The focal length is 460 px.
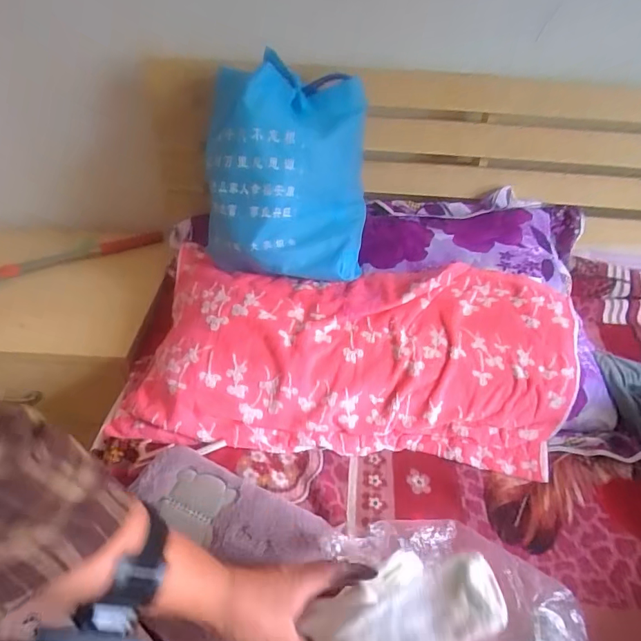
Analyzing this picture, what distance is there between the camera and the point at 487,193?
922 mm

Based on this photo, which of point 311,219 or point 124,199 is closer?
point 311,219

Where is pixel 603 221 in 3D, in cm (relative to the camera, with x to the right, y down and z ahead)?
(58.3, -20.4, 93.9)

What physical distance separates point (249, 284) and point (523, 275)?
0.475m

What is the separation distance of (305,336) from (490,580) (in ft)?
1.309

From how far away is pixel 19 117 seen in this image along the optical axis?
3.900 feet

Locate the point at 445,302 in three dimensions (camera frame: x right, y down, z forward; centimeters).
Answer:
(20.6, -2.9, 75.2)

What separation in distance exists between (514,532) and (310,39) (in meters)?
0.790

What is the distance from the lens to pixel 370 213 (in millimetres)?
945

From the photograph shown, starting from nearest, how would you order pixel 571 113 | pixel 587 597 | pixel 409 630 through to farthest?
pixel 409 630 → pixel 587 597 → pixel 571 113

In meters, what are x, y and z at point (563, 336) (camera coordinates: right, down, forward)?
(0.390, 0.026, 0.731)

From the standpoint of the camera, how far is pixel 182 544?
1.119 ft

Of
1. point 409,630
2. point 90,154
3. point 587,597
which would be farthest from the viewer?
point 90,154

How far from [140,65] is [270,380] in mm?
676

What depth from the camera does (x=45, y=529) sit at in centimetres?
26.2

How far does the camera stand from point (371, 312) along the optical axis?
72.1 cm

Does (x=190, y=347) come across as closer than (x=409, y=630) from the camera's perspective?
No

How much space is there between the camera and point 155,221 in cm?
134.6

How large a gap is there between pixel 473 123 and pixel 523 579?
774 millimetres

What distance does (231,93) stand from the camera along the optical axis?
77.5cm

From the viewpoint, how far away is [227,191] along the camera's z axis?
29.48 inches

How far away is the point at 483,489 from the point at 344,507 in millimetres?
206

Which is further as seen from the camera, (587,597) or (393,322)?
(393,322)
